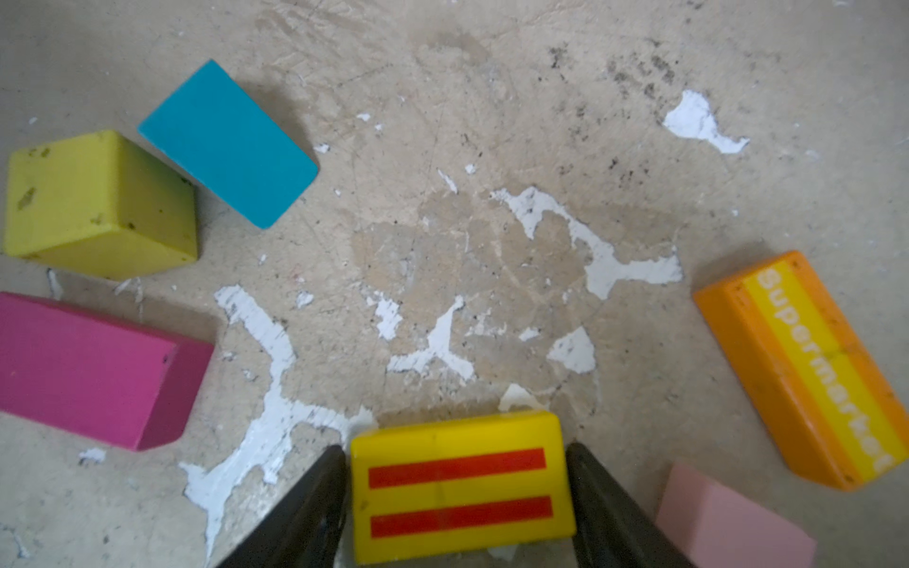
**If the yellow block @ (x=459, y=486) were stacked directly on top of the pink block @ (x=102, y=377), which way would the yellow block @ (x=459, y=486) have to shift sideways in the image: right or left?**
Left.

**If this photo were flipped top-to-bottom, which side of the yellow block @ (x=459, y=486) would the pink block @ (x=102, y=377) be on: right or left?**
Left.

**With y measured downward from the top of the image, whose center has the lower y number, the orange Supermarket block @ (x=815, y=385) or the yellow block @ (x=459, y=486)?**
The orange Supermarket block.

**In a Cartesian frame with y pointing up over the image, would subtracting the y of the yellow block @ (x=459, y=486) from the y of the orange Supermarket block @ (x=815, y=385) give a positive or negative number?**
Positive.

